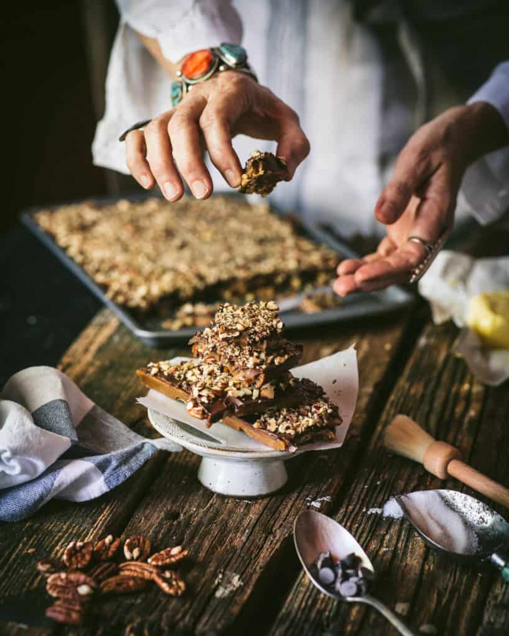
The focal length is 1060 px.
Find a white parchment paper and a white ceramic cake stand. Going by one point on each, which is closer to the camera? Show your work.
White parchment paper: at (319, 372), depth ≈ 81.1 cm
White ceramic cake stand: at (227, 456), depth ≈ 70.4 cm
Depths: 70.4 < 81.1
Closer: white ceramic cake stand
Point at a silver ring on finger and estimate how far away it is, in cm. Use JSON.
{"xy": [428, 256], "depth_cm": 90.8}
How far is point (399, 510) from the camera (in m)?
0.728
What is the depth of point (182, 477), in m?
0.770
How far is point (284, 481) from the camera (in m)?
0.756
